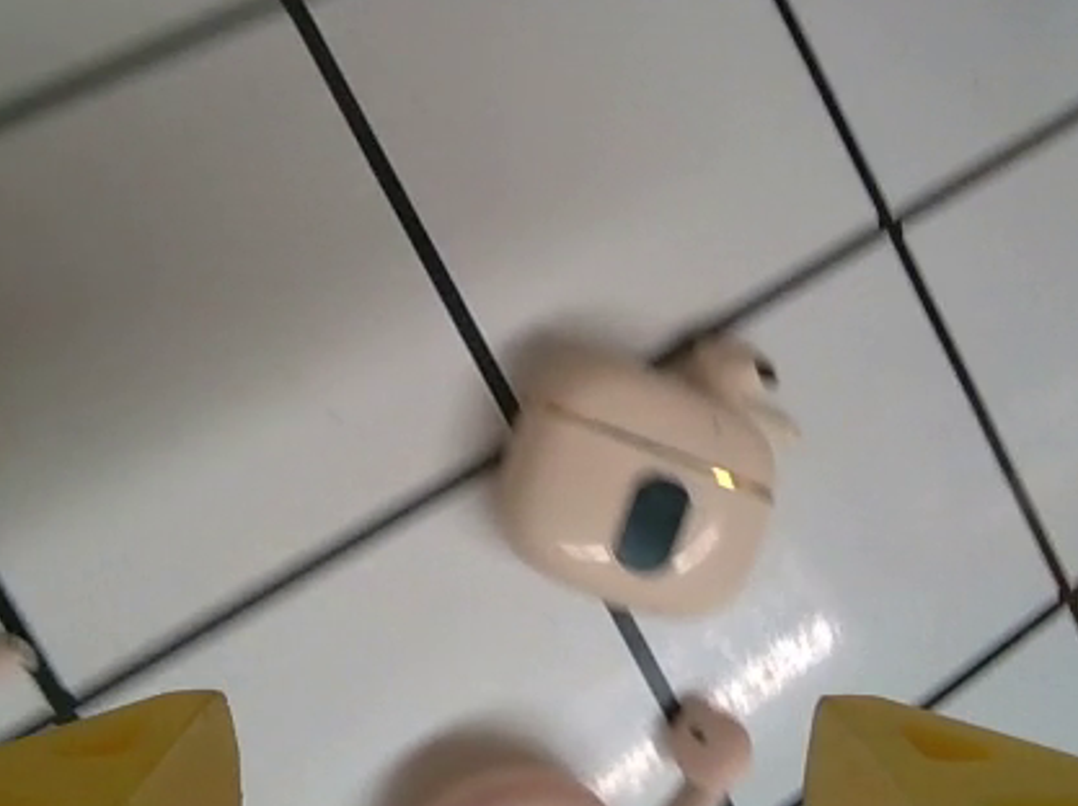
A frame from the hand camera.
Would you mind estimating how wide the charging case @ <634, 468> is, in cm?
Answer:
5.2 cm
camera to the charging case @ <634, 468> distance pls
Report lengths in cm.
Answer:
19.0 cm
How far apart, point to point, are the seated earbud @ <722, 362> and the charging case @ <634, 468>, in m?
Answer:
0.034 m
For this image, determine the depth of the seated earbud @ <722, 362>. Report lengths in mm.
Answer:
209 mm
